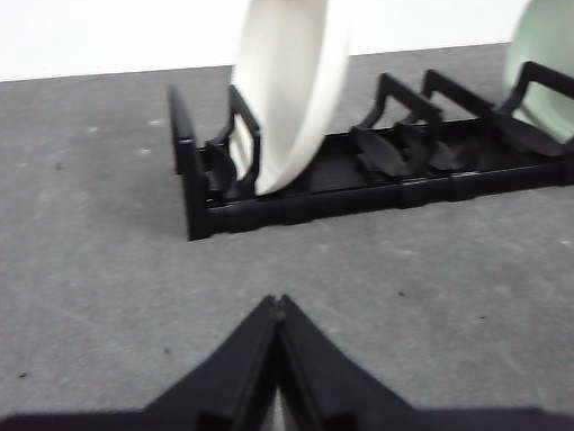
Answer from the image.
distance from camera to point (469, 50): 80.7cm
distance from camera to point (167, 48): 69.9cm
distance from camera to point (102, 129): 53.2cm
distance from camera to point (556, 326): 30.1cm
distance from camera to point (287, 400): 10.7cm
